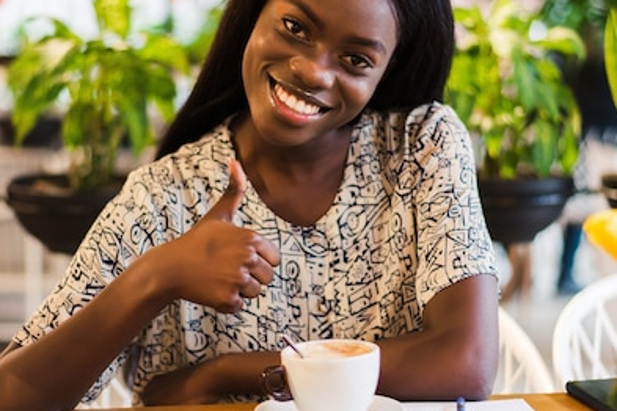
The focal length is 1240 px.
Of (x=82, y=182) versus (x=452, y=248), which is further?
(x=82, y=182)

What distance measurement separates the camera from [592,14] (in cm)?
528

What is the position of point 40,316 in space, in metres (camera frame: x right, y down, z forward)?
(-0.31, 0.13, 1.42)

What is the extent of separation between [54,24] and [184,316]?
1.08 m

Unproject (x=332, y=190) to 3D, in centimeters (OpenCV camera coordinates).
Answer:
(3, -2, 165)

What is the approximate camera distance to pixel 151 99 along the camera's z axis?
2429mm

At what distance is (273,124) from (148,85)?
3.06ft

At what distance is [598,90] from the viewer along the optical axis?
17.0ft

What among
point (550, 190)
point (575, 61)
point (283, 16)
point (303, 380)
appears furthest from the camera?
point (575, 61)

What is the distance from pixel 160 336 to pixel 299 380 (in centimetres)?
44

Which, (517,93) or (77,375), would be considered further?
(517,93)

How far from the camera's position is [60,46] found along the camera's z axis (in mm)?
2385

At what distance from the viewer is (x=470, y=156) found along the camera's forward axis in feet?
5.45

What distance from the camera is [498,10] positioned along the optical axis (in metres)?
2.62

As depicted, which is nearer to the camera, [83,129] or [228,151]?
[228,151]

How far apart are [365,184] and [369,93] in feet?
0.50

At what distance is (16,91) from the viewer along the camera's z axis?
2480 millimetres

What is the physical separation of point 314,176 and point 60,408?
1.58 ft

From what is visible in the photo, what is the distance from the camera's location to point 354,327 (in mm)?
1582

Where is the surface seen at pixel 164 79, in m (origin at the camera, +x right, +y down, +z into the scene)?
(-0.28, -0.25, 2.42)

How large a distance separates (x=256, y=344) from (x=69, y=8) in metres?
5.52

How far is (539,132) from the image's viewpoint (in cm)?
251

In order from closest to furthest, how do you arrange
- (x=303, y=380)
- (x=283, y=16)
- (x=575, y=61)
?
(x=303, y=380) → (x=283, y=16) → (x=575, y=61)
